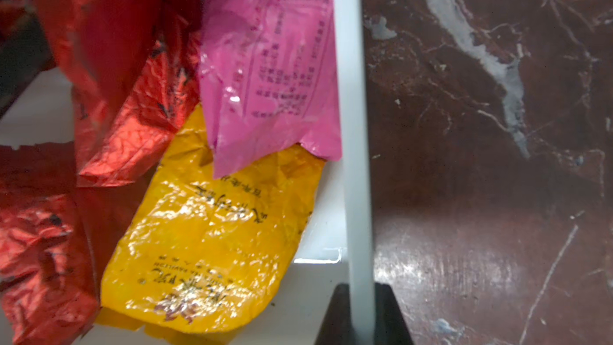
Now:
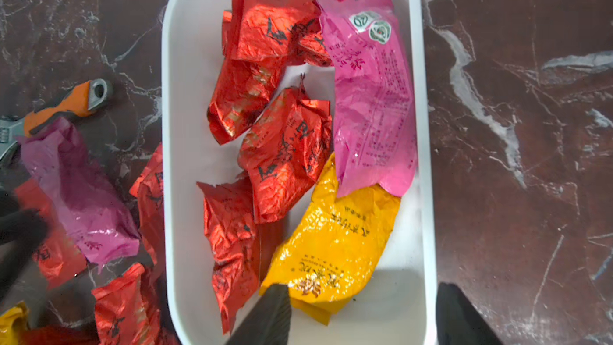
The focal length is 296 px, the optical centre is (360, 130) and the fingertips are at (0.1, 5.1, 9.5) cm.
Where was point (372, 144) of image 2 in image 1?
[267, 74]
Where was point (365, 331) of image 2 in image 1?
out of view
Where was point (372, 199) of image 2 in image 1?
[274, 162]
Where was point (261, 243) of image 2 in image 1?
[91, 237]
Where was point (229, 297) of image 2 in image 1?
[26, 335]
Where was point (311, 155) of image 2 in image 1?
[172, 87]
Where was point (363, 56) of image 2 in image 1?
out of view
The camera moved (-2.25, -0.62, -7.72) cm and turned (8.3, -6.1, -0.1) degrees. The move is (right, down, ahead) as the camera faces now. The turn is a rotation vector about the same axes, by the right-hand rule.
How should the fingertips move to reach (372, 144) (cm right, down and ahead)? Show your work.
In image 1: (267, 74)
Lens distortion: small
With the camera's turn undone = (267, 74) rotated by (-8.3, 6.1, 0.1) degrees = (302, 118)
Shift in x = 302 - 372 = -70 px
Pixels from centre = 302 - 360 = -58 px
Depth = (focal length × move right - pixels from centre × move ahead) / shift = (296 × (-2.25) - (-58) × (-7.72)) / (-70) = (-666 - 447.76) / (-70) = -1113.76 / (-70) = 15.9 cm
Right of the camera = (x - centre x) × depth / focal length = (372 - 360) × 15.9 / 296 = 0.6 cm
Down from the camera = (y - centre y) × depth / focal length = (144 - 130) × 15.9 / 296 = 0.8 cm
Offset = (right, down, depth) - fingertips = (0.6, 0.8, 15.9) - (0.1, 5.1, 9.5) = (0.5, -4.3, 6.4) cm
Would the fingertips close on that exact spot? no
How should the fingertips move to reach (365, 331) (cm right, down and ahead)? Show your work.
In image 1: out of view, so can't triangulate
Estimated depth ≈ 19.8 cm
Right of the camera ≈ 0.3 cm
Down from the camera ≈ 12.6 cm
Offset = (right, down, depth) - fingertips = (0.3, 12.6, 19.8) - (0.1, 5.1, 9.5) = (0.2, 7.5, 10.3) cm
Would the fingertips close on that exact spot? no
